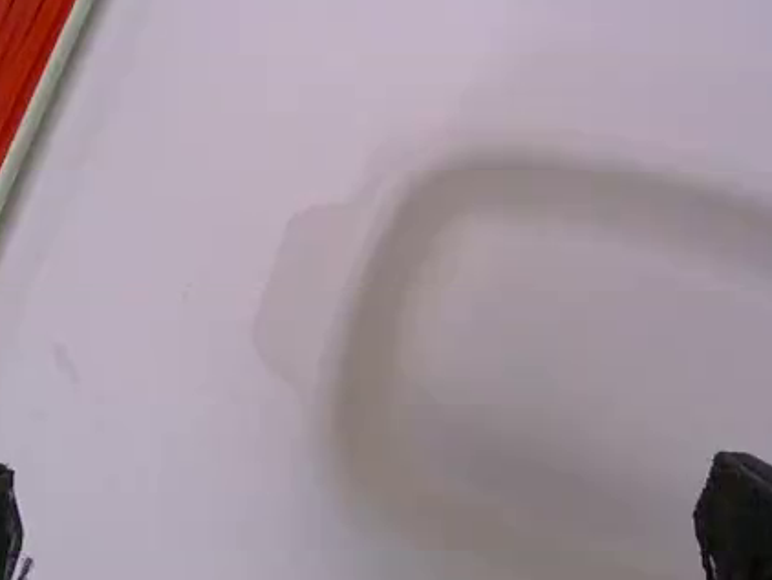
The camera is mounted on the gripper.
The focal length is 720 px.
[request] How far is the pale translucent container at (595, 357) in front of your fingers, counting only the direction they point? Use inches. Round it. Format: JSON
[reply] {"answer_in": 5}
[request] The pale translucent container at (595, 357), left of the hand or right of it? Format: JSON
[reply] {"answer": "right"}
